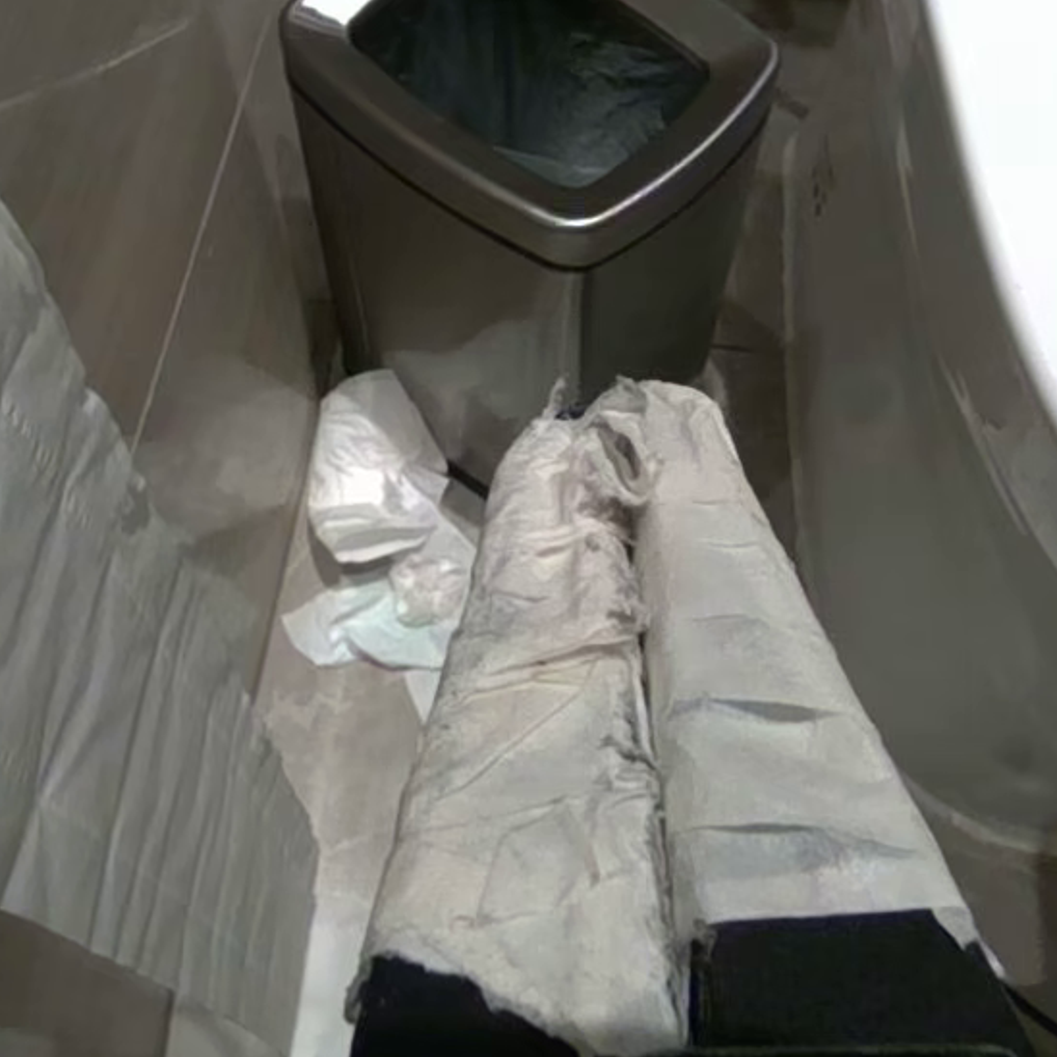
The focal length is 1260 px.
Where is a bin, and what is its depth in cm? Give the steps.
Pixel: (531, 81)
Endpoints: (317, 215), (763, 122)
Apparent size = √((763 − 317)² + (215 − 122)²) = 456 px
Physical size ≈ 24.8 cm
Depth = focal length × physical size ÷ apparent size = 1260 × 24.8 ÷ 456 = 68.5 cm
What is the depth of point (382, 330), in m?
0.78
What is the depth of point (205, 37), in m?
0.58
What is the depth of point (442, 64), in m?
0.71
